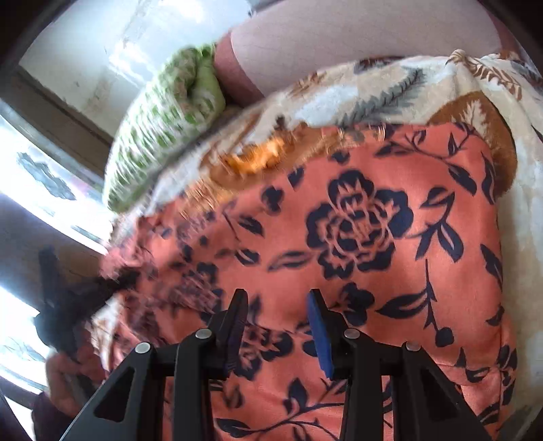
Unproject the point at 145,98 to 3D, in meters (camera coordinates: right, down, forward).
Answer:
(-0.327, -0.352, 0.359)

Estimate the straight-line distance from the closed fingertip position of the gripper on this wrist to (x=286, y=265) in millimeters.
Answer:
31

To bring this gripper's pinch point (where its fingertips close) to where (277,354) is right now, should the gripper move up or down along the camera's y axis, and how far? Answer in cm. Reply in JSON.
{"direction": "down", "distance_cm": 4.3}

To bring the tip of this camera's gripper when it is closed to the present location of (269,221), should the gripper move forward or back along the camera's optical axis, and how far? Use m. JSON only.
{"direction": "forward", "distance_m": 0.046}

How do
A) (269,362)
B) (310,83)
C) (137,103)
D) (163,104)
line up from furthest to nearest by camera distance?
(137,103), (163,104), (310,83), (269,362)

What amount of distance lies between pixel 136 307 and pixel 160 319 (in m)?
0.073

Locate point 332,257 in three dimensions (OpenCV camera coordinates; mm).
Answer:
(38, 13, 137)

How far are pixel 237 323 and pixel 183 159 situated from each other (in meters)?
0.433

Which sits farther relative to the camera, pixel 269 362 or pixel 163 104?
pixel 163 104

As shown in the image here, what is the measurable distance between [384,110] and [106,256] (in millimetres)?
810

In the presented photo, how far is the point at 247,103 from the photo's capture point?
0.419 m

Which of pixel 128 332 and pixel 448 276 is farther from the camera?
pixel 128 332

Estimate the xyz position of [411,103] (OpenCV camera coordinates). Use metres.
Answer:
(0.151, -0.150, 0.158)

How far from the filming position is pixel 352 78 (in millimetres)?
237

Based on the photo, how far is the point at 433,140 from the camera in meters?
0.111

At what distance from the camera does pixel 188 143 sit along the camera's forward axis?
40.6cm

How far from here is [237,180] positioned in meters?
0.242

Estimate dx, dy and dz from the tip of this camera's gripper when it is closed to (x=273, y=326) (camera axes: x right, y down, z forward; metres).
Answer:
(-0.003, 0.026, 0.011)

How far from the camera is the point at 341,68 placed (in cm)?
26.9

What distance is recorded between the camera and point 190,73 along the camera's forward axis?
37.0cm

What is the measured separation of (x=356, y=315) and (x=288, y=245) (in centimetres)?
7.3

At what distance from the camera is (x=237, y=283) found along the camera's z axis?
174 millimetres

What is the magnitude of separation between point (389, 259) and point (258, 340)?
106 millimetres

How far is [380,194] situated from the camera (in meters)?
0.127

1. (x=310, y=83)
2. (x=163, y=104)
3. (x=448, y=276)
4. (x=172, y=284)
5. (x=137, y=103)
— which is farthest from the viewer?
(x=137, y=103)

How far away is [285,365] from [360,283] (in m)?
0.073
